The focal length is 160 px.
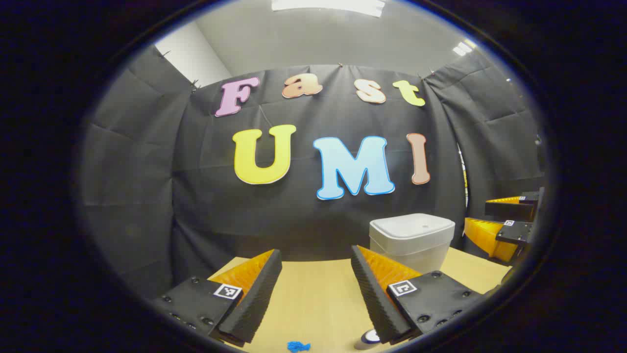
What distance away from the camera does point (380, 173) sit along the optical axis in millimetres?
621

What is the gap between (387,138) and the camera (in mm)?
638

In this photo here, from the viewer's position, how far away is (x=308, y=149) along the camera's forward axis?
0.63 m

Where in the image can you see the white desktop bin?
[411, 240]

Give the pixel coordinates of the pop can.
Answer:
[370,337]

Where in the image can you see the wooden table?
[313,298]

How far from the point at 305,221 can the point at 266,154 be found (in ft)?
1.19

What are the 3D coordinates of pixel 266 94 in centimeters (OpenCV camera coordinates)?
(-23.4, -48.9, 65.1)

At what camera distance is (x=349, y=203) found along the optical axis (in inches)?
24.51

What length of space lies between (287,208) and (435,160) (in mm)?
752

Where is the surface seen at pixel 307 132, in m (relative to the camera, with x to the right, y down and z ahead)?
(-0.025, -0.233, 0.637)

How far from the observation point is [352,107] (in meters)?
0.65

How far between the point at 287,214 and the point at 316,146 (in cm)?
33.7

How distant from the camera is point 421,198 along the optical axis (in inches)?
24.61

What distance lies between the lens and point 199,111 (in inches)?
25.42

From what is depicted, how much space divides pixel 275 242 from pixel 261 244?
0.07 meters

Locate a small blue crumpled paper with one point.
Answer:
(298, 346)

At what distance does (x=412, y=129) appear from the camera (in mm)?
637
